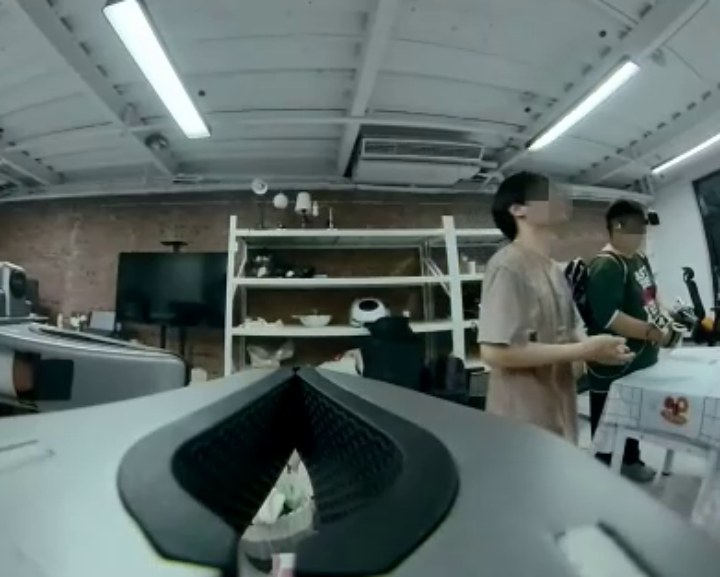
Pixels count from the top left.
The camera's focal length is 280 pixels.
The distance between the lens and the spot at pixel (242, 327) is 212 centimeters.
The depth at the spot at pixel (446, 10) is 114 centimeters.
Judging by eye, the spot at pixel (446, 161) is 249 centimeters from the camera.
